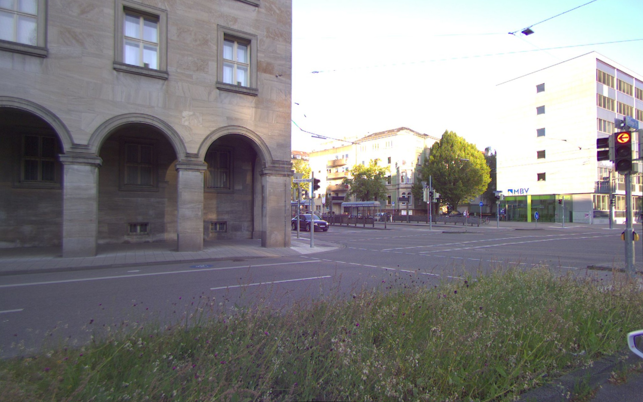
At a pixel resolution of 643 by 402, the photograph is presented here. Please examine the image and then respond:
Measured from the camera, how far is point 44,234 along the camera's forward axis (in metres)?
13.6

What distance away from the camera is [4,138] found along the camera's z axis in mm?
12984

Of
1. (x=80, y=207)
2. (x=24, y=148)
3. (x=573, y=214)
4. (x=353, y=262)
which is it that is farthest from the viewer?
(x=573, y=214)

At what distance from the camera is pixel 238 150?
17651mm

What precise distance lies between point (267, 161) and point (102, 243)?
7789 millimetres

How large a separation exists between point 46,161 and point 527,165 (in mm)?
58673

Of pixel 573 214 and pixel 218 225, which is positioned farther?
pixel 573 214

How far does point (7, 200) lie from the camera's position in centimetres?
1299

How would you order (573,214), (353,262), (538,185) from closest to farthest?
(353,262), (573,214), (538,185)

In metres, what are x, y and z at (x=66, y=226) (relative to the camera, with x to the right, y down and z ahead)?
(-8.72, 0.74, 11.18)

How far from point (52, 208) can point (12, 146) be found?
265 centimetres

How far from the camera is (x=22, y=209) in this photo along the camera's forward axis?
13216 mm

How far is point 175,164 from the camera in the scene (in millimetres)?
12836

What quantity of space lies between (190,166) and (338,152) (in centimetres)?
6353

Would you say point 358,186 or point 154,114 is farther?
point 358,186

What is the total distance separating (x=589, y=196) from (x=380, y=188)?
32960 millimetres

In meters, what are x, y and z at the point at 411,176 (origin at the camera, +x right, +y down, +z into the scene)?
(16.62, -4.97, 62.78)

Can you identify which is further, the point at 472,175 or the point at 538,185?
the point at 472,175

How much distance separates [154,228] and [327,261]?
9.44m

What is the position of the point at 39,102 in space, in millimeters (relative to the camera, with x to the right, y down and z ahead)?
(-9370, -3185, 10851)

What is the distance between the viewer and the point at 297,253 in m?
13.1

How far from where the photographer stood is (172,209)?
1601 cm

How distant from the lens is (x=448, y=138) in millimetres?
57271
